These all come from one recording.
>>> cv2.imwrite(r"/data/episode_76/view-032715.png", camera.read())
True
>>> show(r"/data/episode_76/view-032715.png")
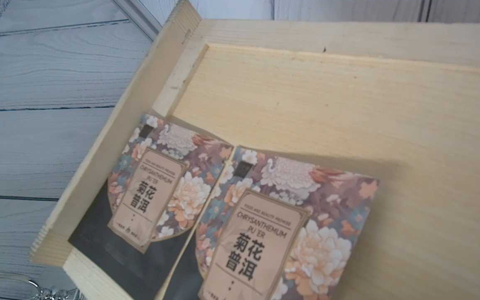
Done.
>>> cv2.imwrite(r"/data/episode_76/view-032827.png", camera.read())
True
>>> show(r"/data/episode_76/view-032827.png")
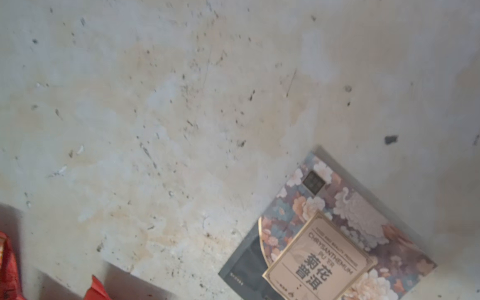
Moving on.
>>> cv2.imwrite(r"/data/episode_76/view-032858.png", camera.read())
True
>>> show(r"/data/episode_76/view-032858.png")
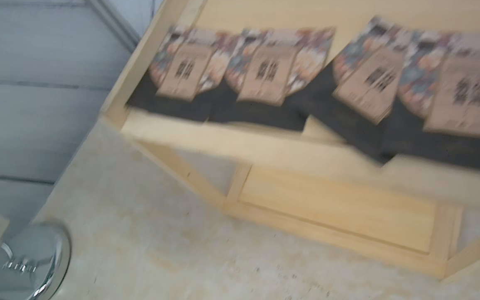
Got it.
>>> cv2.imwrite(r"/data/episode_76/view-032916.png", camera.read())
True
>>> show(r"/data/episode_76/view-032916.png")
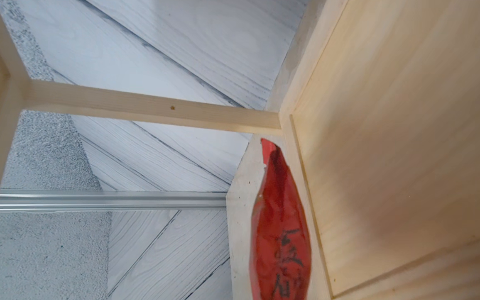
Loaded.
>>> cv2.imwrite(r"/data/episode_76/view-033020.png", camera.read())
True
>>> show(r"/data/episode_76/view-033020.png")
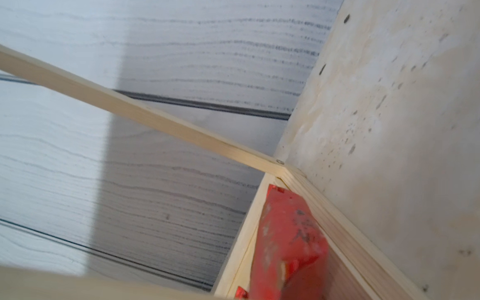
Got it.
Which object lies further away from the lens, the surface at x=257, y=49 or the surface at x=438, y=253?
The surface at x=257, y=49.
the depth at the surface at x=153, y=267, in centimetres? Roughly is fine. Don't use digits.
Thirty-four centimetres.
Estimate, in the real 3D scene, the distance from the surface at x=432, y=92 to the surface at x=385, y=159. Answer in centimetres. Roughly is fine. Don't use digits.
Four centimetres.
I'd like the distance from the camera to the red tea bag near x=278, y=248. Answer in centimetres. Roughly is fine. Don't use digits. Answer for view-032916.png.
Ten centimetres.
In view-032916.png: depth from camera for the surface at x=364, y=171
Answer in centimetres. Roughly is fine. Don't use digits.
Fourteen centimetres.
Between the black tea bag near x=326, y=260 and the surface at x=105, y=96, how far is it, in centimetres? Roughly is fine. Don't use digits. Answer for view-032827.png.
Sixteen centimetres.
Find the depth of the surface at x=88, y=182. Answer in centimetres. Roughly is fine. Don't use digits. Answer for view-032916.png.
Fifty-eight centimetres.
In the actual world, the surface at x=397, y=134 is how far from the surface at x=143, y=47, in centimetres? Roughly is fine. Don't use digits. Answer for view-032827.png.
Fourteen centimetres.
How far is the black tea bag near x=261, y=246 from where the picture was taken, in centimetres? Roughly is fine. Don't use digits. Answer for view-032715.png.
Eleven centimetres.
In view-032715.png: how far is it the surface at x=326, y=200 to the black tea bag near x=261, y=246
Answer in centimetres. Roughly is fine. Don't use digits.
Three centimetres.
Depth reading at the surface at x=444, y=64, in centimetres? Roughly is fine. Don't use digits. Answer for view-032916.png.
Ten centimetres.
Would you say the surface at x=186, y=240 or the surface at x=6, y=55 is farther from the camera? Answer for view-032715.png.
The surface at x=6, y=55.
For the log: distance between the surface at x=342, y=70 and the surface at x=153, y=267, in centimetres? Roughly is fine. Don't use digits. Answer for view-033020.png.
Twenty-nine centimetres.
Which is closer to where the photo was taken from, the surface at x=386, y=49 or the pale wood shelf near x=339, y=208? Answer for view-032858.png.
The surface at x=386, y=49.
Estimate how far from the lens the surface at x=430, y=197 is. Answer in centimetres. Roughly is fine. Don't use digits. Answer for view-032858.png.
Fourteen centimetres.
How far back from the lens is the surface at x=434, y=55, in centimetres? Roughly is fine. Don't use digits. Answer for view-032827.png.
Twelve centimetres.
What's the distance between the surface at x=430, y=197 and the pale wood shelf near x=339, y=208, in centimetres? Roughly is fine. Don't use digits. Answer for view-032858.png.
Twenty-one centimetres.
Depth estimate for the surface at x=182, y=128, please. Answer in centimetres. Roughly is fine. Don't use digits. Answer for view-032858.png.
Twenty-two centimetres.
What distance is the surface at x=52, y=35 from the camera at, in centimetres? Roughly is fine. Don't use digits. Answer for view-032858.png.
Sixty-three centimetres.
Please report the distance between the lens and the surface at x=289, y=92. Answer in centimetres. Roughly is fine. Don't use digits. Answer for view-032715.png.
Fourteen centimetres.
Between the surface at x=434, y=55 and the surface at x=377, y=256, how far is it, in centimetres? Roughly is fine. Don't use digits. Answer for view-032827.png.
Nine centimetres.
